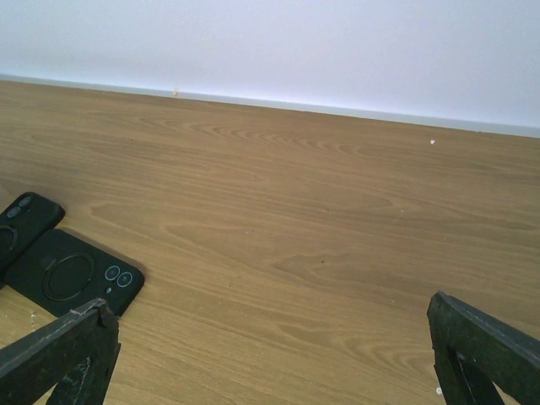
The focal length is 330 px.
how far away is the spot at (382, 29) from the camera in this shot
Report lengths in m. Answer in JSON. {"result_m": 0.389}
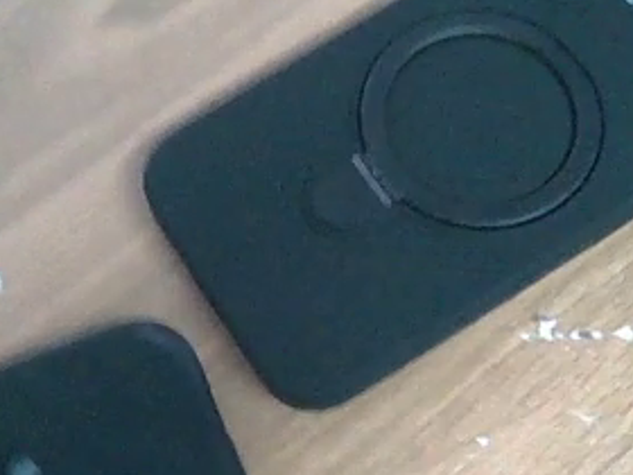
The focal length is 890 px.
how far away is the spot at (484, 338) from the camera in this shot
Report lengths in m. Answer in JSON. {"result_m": 0.204}
